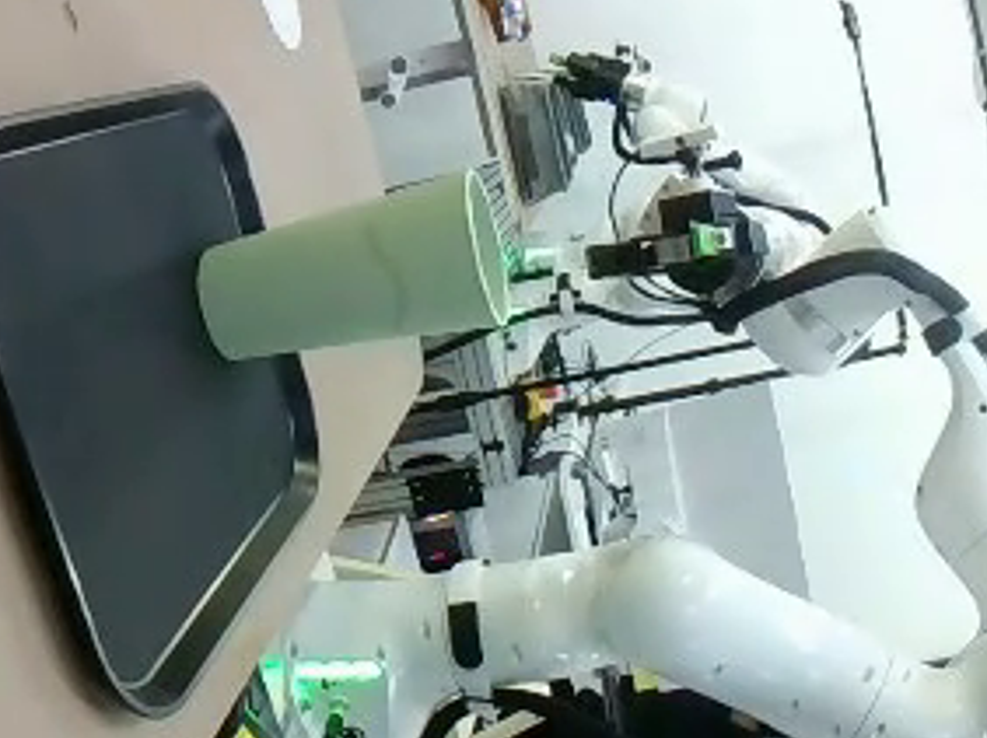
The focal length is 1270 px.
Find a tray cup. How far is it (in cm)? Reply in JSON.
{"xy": [358, 267], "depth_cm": 65.0}
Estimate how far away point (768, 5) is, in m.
3.421
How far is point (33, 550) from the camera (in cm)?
48.2
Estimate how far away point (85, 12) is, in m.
0.597
